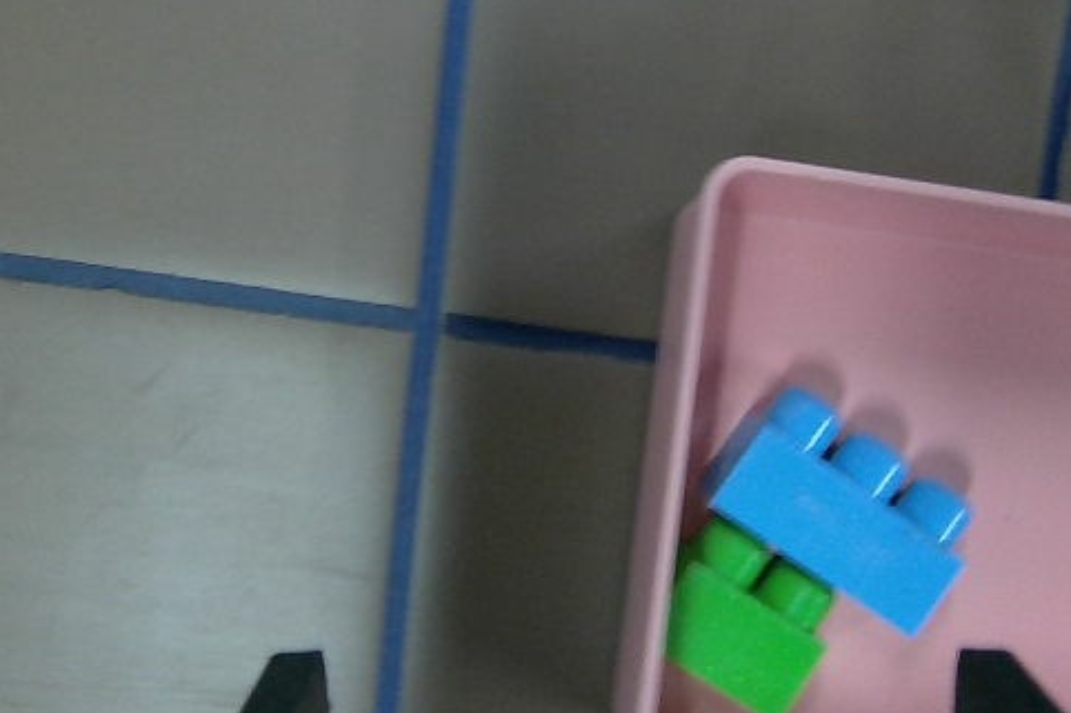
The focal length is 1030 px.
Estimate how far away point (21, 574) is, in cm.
40.9
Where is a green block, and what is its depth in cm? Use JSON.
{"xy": [727, 638], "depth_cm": 39.1}
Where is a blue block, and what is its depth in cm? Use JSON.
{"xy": [832, 516], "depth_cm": 38.9}
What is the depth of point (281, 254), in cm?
40.5
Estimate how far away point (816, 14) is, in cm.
41.0
